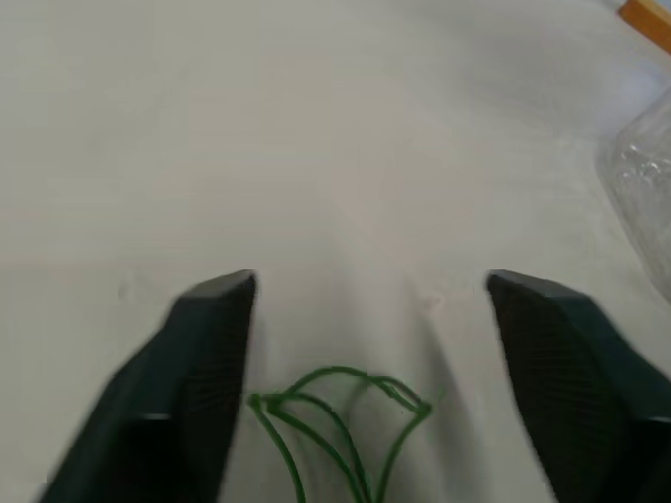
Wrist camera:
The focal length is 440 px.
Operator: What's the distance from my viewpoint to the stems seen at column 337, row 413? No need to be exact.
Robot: 5in.
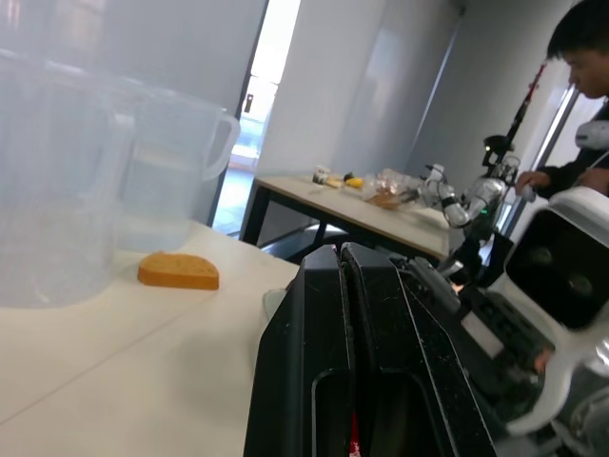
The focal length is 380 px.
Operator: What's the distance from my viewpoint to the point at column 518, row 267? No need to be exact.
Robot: 7in.
